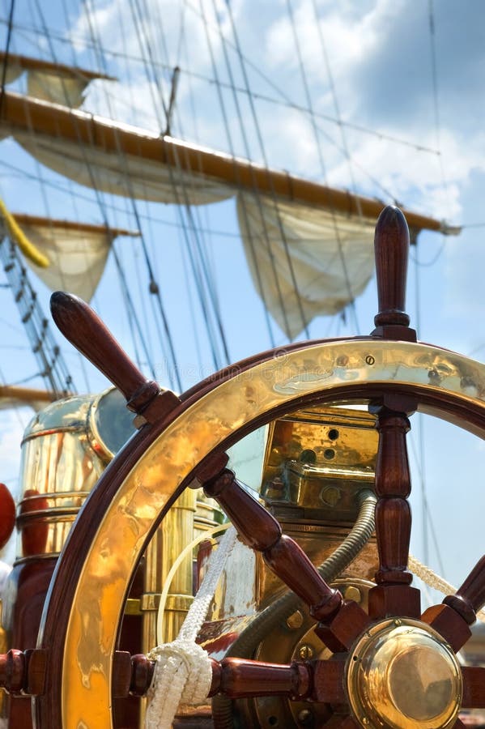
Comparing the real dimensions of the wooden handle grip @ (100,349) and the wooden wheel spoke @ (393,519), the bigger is the wooden wheel spoke.
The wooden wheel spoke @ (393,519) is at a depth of 2.5 meters.
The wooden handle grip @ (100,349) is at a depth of 2.4 meters.
